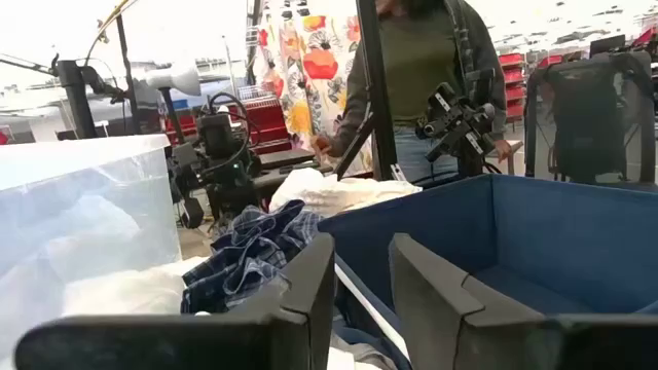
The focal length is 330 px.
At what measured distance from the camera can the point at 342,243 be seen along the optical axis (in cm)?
41.3

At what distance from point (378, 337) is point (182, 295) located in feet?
0.72

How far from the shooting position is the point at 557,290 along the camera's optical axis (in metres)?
0.38

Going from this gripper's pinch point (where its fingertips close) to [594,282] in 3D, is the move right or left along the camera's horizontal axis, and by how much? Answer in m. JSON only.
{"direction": "right", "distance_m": 0.258}

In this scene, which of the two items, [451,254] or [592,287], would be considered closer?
[592,287]

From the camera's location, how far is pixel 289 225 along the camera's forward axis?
48.5 centimetres

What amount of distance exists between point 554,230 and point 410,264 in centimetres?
38.0

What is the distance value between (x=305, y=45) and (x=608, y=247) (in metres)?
2.56

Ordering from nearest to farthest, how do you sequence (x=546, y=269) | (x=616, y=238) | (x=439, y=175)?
(x=616, y=238), (x=546, y=269), (x=439, y=175)

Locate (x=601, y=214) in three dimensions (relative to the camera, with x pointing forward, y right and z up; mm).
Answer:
(326, 267, -26)

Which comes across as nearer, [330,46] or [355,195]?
[355,195]

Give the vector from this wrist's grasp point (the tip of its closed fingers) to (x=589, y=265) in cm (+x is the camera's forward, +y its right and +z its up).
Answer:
(23.2, 25.7, -6.1)

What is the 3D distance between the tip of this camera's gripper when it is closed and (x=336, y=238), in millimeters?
305

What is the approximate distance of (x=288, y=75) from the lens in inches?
101.40

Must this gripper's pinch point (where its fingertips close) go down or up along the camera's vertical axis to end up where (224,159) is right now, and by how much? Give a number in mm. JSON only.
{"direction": "up", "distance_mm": 76}

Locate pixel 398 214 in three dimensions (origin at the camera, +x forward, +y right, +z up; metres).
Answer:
(0.441, 0.088, -0.034)

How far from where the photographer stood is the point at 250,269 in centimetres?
34.7

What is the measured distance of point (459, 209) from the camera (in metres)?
0.46

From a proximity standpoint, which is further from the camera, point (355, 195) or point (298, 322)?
point (355, 195)

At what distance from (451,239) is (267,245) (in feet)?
0.81

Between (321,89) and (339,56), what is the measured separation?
0.30 metres

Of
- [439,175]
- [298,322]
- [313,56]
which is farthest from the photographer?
[313,56]

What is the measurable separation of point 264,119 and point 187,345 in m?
2.81

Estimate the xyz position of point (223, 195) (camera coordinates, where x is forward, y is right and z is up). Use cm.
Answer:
(71.0, -23.1, -1.6)

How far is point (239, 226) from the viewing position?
0.45 m

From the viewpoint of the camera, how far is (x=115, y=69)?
1119mm

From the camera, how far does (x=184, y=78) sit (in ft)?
3.52
